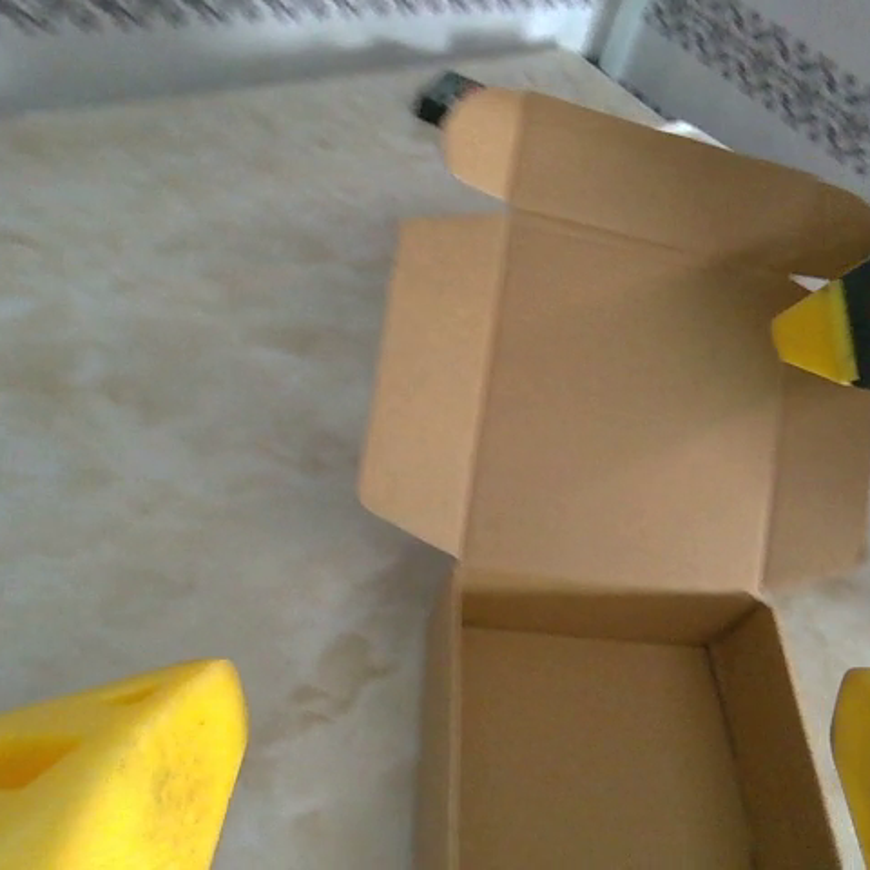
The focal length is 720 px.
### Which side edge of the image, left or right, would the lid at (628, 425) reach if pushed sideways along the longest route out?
left

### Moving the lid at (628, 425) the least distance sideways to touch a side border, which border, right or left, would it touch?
right

